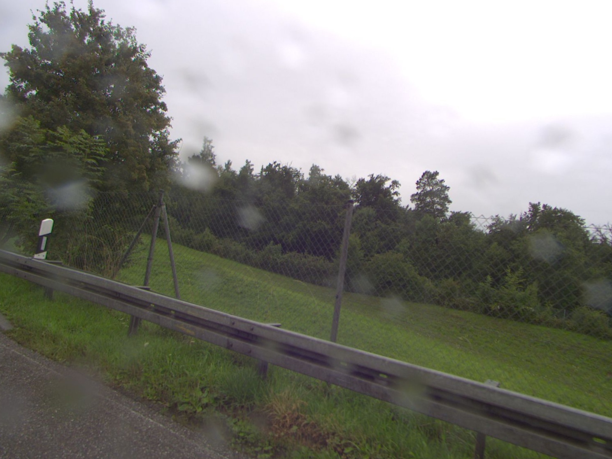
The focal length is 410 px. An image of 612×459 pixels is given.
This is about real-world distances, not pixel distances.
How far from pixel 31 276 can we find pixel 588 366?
36.2 meters

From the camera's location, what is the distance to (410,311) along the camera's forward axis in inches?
1562

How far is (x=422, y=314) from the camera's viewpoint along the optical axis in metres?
38.8

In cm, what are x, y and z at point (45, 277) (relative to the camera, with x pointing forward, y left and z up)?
(563, 356, -63)

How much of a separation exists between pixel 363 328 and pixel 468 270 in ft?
107

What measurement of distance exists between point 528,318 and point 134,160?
34.9m

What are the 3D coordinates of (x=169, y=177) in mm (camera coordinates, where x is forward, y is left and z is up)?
(18154, 6020, 2207)

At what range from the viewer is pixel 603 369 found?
29332 mm

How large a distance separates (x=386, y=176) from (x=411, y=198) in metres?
9.45

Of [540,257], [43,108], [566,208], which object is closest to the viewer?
[43,108]

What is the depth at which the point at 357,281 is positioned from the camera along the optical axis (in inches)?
1790

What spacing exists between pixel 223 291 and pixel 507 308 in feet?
89.9

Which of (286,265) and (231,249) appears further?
(231,249)

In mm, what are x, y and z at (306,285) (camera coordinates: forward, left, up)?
(47743, -45, -6332)

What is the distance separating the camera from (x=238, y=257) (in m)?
56.0

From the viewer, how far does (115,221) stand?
1758cm

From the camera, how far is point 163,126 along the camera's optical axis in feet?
56.0

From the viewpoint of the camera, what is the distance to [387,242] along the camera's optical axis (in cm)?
6661

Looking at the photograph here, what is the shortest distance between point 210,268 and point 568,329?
37033 millimetres

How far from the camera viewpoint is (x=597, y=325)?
32959 millimetres

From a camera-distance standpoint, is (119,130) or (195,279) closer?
(119,130)

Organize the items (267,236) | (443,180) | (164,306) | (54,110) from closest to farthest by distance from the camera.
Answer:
(54,110)
(164,306)
(443,180)
(267,236)

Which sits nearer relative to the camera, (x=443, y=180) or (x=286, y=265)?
(x=286, y=265)
